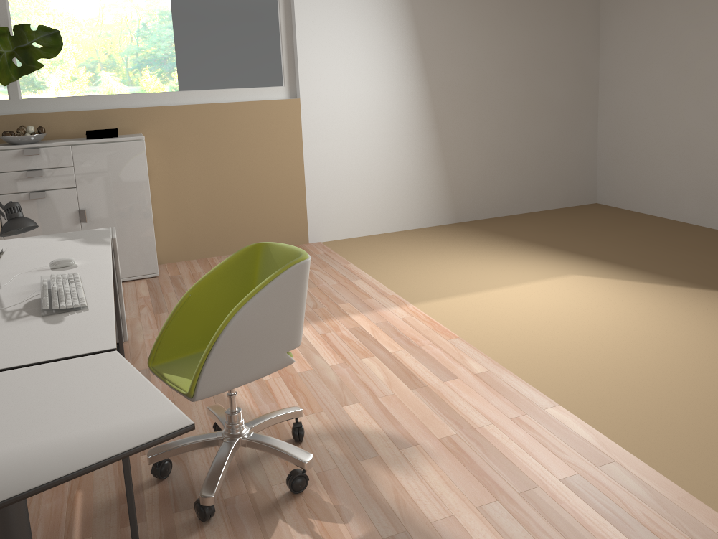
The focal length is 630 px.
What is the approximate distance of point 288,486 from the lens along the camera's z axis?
2.33m

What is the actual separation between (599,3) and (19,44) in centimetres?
539

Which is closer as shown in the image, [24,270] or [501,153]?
[24,270]

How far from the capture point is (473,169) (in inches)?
244

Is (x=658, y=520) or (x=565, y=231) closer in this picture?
(x=658, y=520)

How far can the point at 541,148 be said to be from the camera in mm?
6434

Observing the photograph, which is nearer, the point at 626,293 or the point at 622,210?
the point at 626,293

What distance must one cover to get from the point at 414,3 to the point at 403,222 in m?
2.03

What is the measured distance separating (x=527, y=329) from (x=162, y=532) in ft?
7.27

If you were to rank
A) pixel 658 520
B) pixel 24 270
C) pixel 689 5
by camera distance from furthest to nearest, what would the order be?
pixel 689 5 → pixel 24 270 → pixel 658 520

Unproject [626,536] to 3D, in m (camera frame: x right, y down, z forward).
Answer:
(0.83, 0.82, 2.06)

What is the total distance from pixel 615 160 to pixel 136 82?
475 centimetres

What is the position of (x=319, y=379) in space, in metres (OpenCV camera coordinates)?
(-0.19, 0.53, 3.17)

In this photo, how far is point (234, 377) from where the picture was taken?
219 cm

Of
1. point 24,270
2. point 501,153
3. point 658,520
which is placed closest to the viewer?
point 658,520

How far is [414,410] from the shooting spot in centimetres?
285

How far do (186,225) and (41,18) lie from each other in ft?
6.33

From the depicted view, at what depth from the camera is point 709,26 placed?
17.1 feet

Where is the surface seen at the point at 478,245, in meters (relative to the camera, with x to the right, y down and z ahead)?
(1.02, -0.20, 5.42)

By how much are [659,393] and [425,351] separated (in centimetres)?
112

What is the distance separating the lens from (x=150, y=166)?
506 centimetres

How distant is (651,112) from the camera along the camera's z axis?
5.94 metres

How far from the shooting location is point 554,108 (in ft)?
20.9
